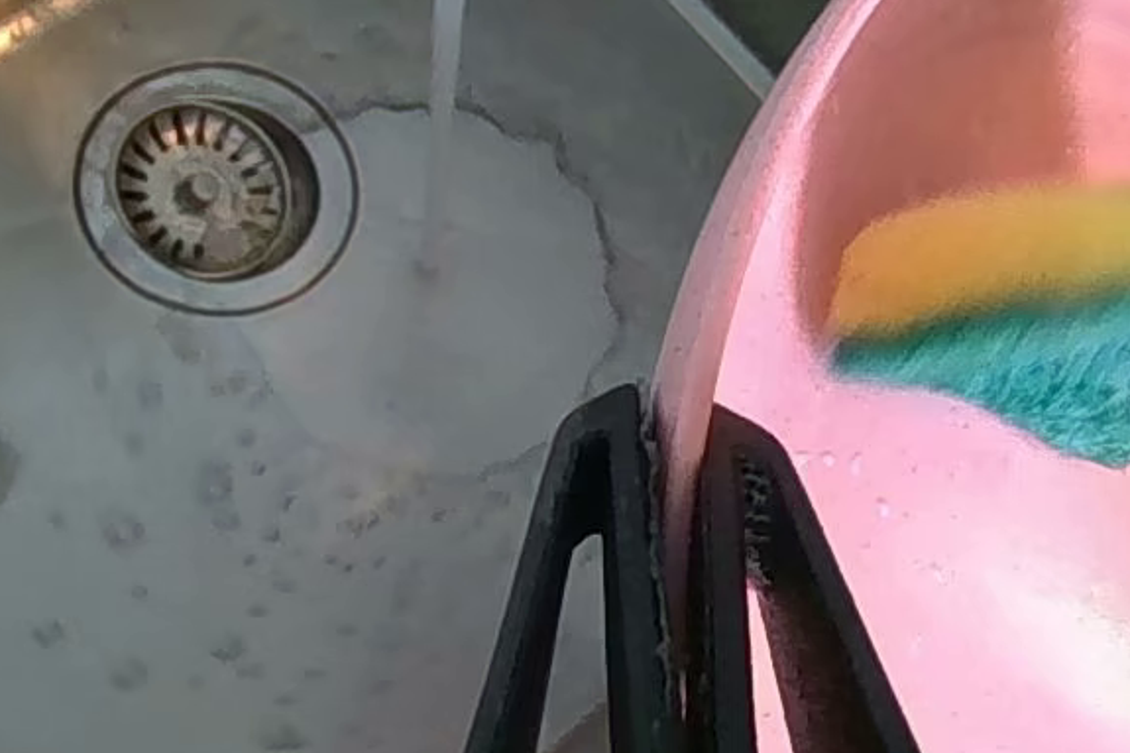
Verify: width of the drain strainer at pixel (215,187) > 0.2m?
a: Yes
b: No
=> b
